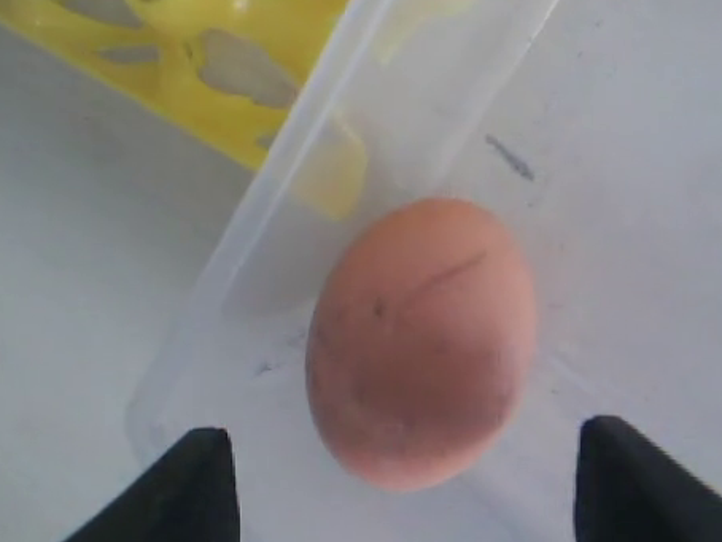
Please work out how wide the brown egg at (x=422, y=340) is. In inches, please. 1.6 in or so.
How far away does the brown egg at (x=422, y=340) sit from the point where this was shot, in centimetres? The depth is 14.0 cm.
